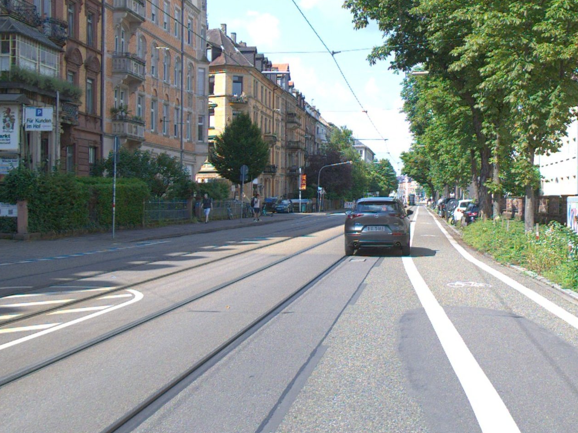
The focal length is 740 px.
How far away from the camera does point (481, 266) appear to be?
16.8 meters

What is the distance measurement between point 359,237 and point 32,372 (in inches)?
507

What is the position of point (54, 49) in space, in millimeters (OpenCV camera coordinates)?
(-10861, -7427, 35137)

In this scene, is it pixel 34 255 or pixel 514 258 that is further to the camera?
pixel 34 255

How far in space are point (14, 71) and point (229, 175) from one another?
1424 inches

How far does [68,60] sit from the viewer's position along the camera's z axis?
1610 inches

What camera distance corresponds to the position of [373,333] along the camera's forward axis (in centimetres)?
831

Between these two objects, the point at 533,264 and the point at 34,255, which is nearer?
the point at 533,264

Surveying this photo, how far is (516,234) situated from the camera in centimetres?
2087

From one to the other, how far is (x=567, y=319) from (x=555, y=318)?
152 mm

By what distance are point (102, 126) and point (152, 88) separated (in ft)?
29.8

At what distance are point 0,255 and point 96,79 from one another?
84.4ft

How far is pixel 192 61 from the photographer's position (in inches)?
2437

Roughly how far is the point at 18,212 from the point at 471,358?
21.4 meters

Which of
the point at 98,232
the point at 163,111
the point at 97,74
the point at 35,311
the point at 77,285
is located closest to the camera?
the point at 35,311

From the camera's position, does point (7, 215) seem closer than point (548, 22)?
No

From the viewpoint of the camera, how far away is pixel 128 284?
535 inches

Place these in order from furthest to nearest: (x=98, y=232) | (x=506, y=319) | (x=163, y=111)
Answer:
(x=163, y=111), (x=98, y=232), (x=506, y=319)

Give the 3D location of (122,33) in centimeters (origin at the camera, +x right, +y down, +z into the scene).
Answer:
(-1065, -1128, 4825)

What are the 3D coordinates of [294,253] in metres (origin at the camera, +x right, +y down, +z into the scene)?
(0.15, 1.00, 21.09)

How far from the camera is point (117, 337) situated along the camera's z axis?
8.37 meters

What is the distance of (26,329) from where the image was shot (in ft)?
29.5

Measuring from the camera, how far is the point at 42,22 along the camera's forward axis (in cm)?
3836
